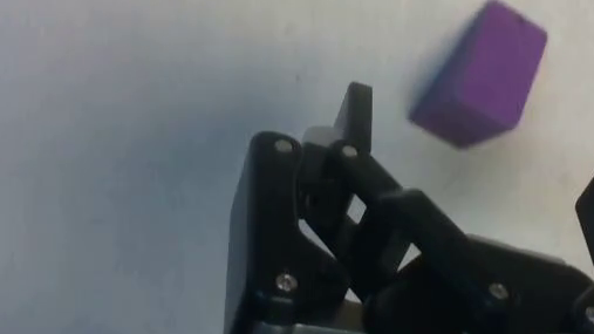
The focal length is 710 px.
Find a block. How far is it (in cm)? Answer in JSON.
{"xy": [477, 73], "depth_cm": 26.1}
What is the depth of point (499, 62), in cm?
26.5
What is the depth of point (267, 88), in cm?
28.7
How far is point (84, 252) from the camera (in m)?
0.331
